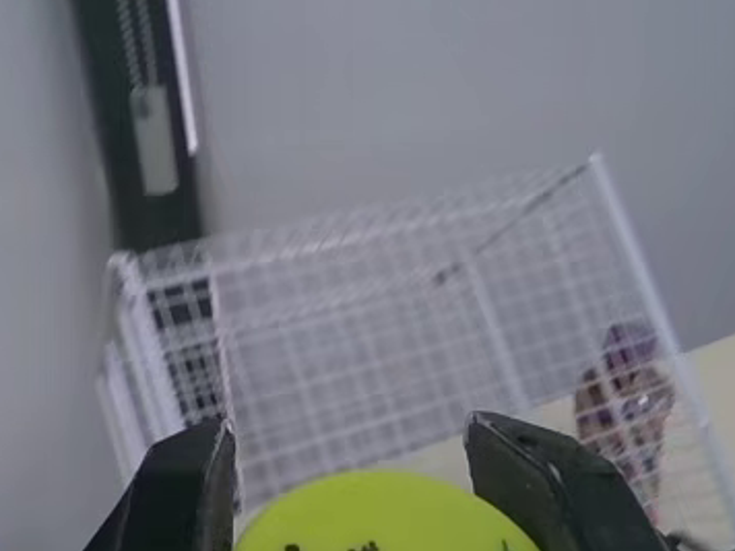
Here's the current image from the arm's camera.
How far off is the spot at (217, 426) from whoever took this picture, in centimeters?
8.8
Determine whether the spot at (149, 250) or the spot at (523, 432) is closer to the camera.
spot at (523, 432)
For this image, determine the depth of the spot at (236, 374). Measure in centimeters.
67.2
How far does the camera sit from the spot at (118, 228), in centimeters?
60.4
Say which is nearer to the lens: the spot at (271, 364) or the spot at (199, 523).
spot at (199, 523)
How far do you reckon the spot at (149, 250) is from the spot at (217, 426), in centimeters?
54.6
